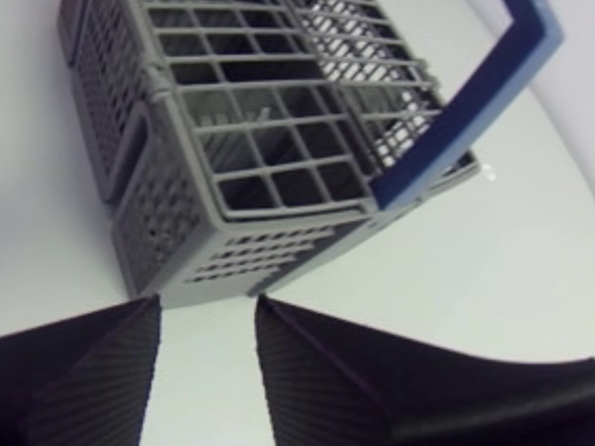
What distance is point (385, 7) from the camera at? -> 51cm.
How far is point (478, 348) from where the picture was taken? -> 35cm.
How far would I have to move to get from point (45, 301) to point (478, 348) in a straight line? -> 30cm.
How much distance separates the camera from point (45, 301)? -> 21cm.
